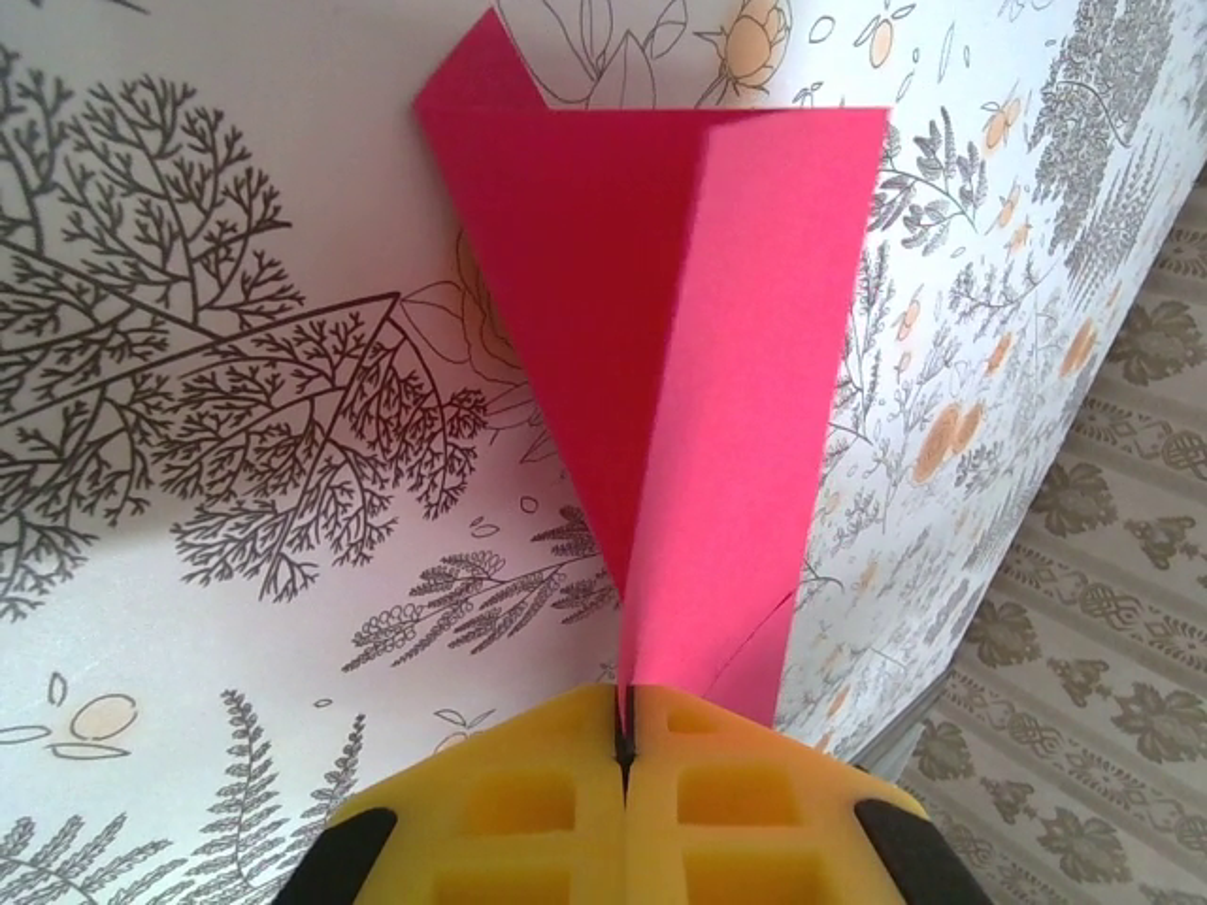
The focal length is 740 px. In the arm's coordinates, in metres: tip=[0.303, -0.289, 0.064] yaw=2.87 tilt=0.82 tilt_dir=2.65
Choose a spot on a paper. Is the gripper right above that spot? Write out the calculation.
Paper: at (668, 264)
Going straight down, the gripper lands at: (406, 547)
Offset right in the image: about 0.021 m
Offset up in the image: about 0.052 m
Image right, in the arm's axes = (cos(yaw), sin(yaw)) = (cos(2.87), sin(2.87)) = (-0.963, 0.268)
Image up, in the arm's axes = (-sin(yaw), cos(yaw)) = (-0.268, -0.963)
Move = offset right * image right + offset up * image up = 0.021 * (-0.963, 0.268) + 0.052 * (-0.268, -0.963) = (-0.034, -0.044) m
Target = tip + move = (0.303, -0.289) + (-0.034, -0.044) = (0.269, -0.333) m
Distance to move = sqrt((-0.034)^2 + (-0.044)^2) = 0.056 m
Lined up (within 0.02 m)? 0.056 >= 0.02, so no
